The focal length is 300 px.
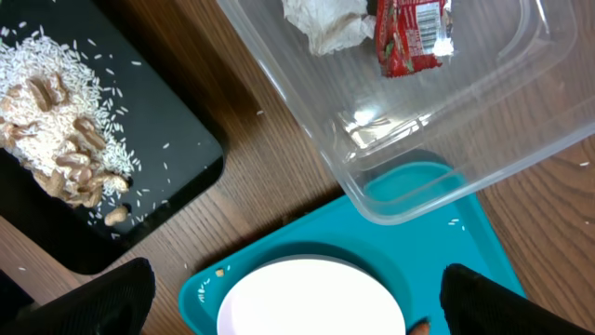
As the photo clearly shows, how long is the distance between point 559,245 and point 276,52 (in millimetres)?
310

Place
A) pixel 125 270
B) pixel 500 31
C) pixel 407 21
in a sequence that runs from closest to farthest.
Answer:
pixel 125 270 → pixel 407 21 → pixel 500 31

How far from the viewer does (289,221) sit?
28.5cm

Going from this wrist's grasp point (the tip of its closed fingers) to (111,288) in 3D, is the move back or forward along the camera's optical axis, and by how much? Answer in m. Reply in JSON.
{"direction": "back", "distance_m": 0.021}

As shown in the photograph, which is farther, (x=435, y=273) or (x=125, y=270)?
(x=435, y=273)

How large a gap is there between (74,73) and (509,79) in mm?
342

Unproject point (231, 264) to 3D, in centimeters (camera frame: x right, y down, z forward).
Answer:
(-6.7, 9.6, 30.0)

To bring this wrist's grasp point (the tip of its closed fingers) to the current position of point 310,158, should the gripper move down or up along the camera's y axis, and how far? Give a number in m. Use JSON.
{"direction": "up", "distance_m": 0.042}

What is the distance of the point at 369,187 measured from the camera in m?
0.262

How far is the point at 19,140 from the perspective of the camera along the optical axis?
251 millimetres

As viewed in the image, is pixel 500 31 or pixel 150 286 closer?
pixel 150 286

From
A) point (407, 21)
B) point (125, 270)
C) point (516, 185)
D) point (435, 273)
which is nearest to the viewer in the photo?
point (125, 270)

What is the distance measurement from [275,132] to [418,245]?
169mm

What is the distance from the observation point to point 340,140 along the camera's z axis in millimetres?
251

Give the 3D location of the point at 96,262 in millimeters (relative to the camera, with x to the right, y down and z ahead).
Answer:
(-185, 86, 273)

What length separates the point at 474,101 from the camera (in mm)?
237

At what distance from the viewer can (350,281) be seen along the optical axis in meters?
0.292

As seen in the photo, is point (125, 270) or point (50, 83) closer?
point (125, 270)

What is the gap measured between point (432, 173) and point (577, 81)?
0.415ft

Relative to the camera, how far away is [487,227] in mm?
262

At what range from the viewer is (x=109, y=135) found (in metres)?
0.256

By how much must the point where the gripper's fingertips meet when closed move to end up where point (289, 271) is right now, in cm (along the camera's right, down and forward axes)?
(-0.8, 6.6, 19.7)

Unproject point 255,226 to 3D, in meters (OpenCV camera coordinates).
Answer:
(-0.041, 0.055, 0.288)

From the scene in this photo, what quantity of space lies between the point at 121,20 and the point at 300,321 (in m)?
0.320

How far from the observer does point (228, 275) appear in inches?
12.01

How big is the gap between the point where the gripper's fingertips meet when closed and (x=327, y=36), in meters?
0.163

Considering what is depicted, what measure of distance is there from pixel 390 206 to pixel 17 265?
1.273ft
